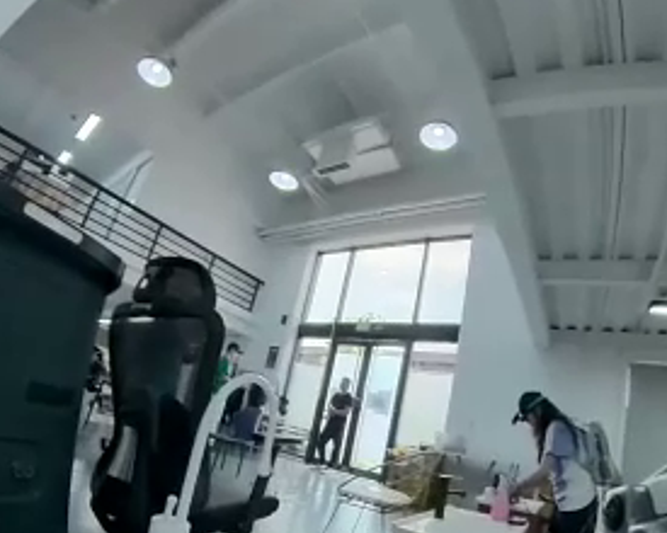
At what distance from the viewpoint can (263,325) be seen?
7.564 metres

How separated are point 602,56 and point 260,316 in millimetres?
7166

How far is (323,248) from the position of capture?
305.73 inches

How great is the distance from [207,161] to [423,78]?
4073mm

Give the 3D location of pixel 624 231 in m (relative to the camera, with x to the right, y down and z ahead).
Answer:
(2.249, -0.398, 2.427)

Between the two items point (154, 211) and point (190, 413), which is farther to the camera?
point (154, 211)

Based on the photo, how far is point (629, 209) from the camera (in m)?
2.211

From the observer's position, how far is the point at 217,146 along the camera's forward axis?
710.3 centimetres

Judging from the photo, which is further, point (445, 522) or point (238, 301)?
point (238, 301)

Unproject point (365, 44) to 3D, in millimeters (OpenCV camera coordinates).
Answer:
(358, -2963, 4732)

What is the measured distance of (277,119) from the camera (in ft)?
20.850

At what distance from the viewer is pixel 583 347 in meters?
4.124

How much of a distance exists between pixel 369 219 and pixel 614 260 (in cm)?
460.0

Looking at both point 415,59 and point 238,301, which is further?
point 238,301

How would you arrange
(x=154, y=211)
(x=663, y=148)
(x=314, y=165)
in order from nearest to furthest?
(x=663, y=148)
(x=154, y=211)
(x=314, y=165)

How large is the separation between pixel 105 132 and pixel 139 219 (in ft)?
4.965

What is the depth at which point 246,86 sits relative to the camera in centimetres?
580.2

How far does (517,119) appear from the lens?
194.1 cm

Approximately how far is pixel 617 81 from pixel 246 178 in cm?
701.1

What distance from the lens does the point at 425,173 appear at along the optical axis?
6.353 m

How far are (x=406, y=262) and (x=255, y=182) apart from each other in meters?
3.596

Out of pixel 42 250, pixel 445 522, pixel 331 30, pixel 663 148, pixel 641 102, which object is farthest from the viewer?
pixel 331 30

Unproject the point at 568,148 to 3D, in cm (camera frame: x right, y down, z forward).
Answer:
(139.6, -78.9, 201.6)
